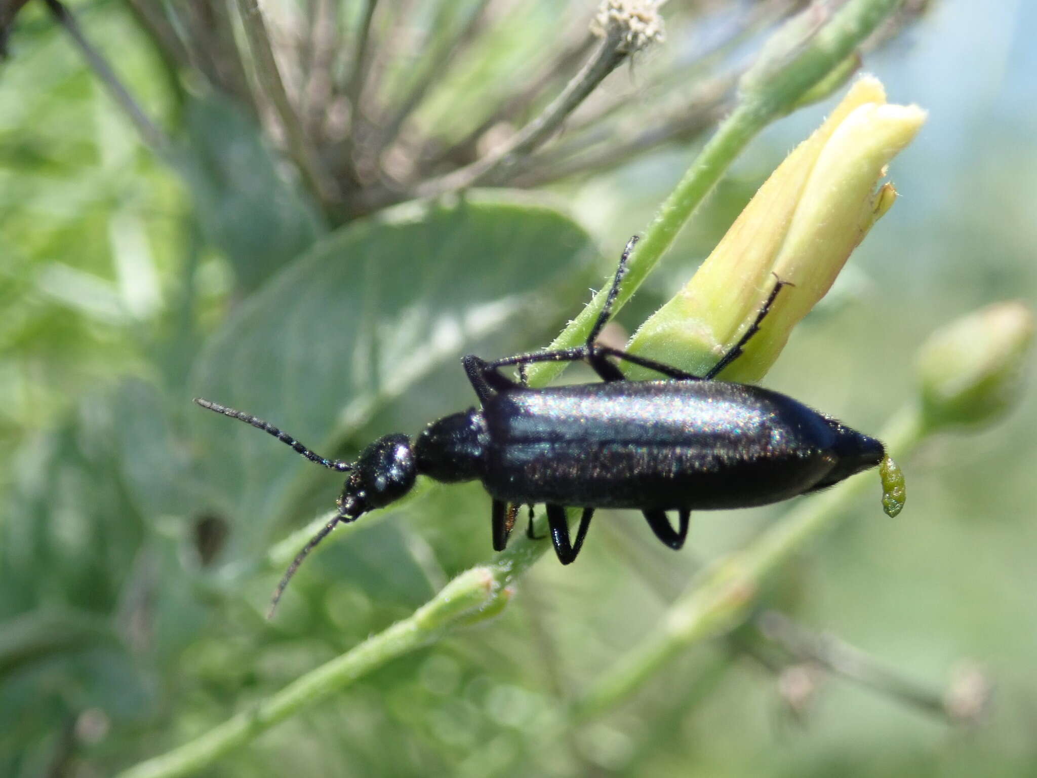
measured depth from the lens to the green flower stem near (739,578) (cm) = 5
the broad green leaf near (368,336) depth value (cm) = 4
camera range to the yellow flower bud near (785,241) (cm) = 3
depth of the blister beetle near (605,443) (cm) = 4
